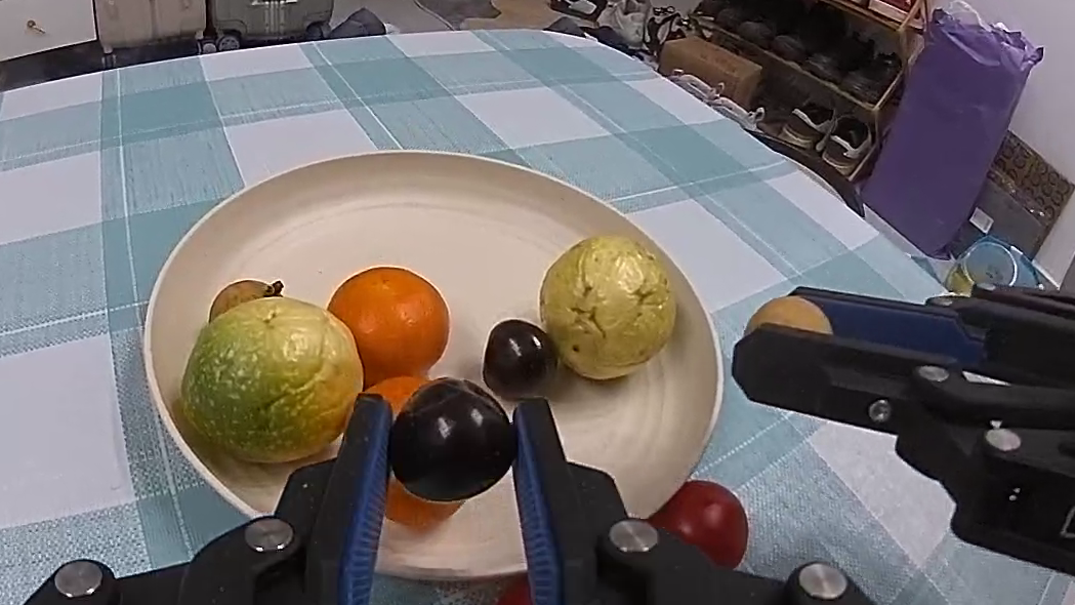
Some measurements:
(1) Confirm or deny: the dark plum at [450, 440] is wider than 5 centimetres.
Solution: no
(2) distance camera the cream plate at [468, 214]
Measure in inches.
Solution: Roughly 11.3 inches.
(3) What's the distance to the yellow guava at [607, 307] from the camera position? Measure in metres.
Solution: Approximately 0.194 metres.
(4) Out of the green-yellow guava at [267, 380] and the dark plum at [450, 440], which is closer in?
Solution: The dark plum, I think.
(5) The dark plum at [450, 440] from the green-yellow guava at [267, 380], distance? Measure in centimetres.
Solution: My estimate is 6.4 centimetres.
